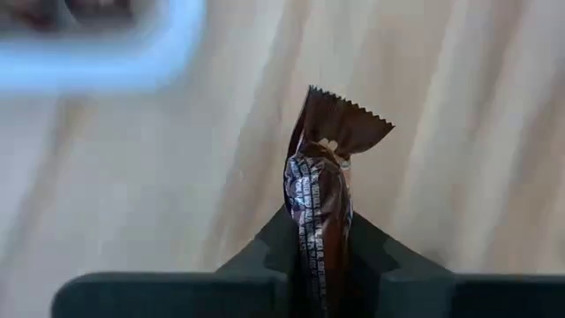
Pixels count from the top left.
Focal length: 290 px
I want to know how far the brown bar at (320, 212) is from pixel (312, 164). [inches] about 0.5 inches
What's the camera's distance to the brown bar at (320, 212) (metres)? about 0.074 metres
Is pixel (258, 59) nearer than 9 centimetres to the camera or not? no
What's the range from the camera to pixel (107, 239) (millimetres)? about 136 millimetres
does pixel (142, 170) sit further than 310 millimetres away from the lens no
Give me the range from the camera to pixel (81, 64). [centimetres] about 13.6 centimetres
